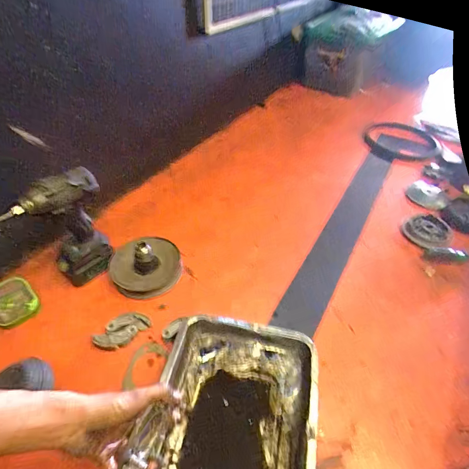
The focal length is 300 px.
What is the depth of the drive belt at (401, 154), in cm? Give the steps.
Opposite edges: (363, 134), (440, 149)
True size ≈ 32.1 cm
Apparent size = √((440 − 363)² + (149 − 134)²) = 78 px
Depth = focal length × true size / apparent size = 300 × 32.1 / 78 = 123.5 cm
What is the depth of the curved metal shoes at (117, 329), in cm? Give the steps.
Opposite edges: (98, 348), (143, 314)
True size ≈ 11.3 cm
Apparent size = √((143 − 98)² + (348 − 314)²) = 56 px
Depth = focal length × true size / apparent size = 300 × 11.3 / 56 = 60.5 cm
